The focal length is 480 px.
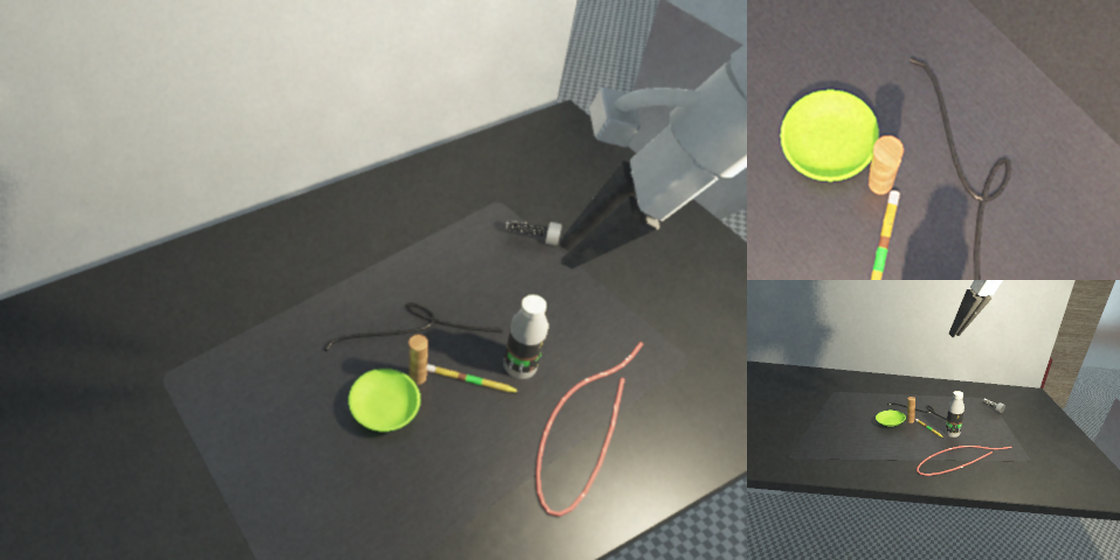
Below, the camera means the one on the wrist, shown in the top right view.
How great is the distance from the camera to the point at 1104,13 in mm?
628

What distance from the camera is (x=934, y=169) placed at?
51.3 cm

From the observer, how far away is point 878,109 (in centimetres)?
52.9

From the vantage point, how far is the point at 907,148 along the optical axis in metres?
0.517

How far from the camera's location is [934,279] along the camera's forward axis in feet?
1.529

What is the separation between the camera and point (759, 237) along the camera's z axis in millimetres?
450

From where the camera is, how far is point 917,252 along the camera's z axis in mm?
473
